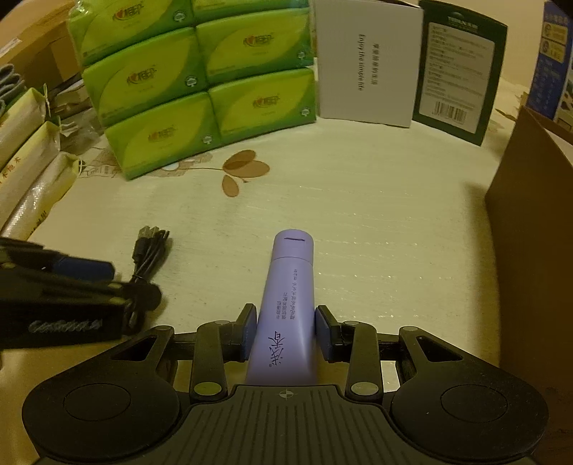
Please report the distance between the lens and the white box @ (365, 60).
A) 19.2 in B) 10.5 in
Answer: B
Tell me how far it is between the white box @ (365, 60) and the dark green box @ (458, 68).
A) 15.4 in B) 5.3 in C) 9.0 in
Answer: B
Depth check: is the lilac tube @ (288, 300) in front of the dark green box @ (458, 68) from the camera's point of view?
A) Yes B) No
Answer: A
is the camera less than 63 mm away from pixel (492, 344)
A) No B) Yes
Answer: A
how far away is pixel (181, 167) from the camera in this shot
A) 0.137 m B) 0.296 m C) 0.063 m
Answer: B
